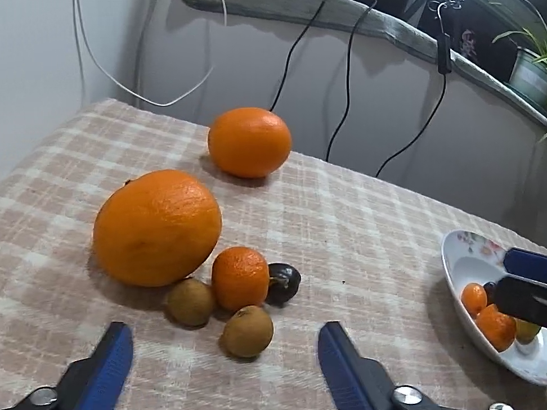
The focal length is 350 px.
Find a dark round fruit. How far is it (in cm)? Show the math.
Pixel: (282, 282)
Edges: (282, 306), (285, 263)
Size in the image = √((285 - 282)² + (306 - 263)²) = 43 px
True size ≈ 2.8 cm
Distance = focal length · true size / size in the image = 350 · 2.8 / 43 = 22.8 cm
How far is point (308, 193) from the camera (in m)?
0.315
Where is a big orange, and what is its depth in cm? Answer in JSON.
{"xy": [156, 226], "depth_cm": 16.1}
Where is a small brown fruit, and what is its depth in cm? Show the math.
Pixel: (248, 330)
Edges: (227, 354), (267, 312)
Size in the image = √((267 - 227)² + (354 - 312)²) = 58 px
True size ≈ 3.0 cm
Distance = focal length · true size / size in the image = 350 · 3.0 / 58 = 18.1 cm
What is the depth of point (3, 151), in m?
0.221
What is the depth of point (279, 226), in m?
0.271
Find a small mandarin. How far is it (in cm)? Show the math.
Pixel: (241, 277)
Edges: (211, 279), (269, 279)
Size in the image = 269 - 211 = 58 px
True size ≈ 3.2 cm
Distance = focal length · true size / size in the image = 350 · 3.2 / 58 = 19.3 cm
